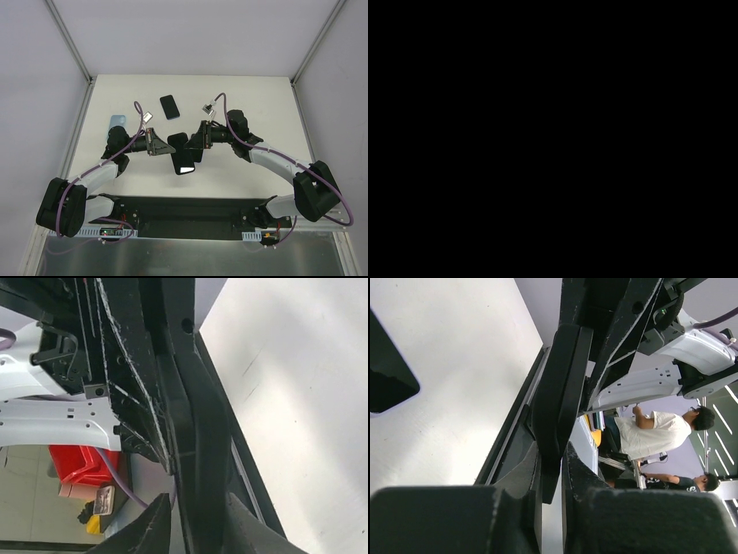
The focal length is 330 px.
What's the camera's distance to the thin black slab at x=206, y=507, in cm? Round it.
12 centimetres
